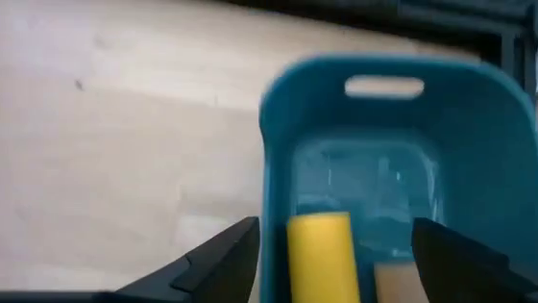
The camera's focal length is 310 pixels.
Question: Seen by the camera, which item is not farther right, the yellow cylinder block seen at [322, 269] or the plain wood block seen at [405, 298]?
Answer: the yellow cylinder block

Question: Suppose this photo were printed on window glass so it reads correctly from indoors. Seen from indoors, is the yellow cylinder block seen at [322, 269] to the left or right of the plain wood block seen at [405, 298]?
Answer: left

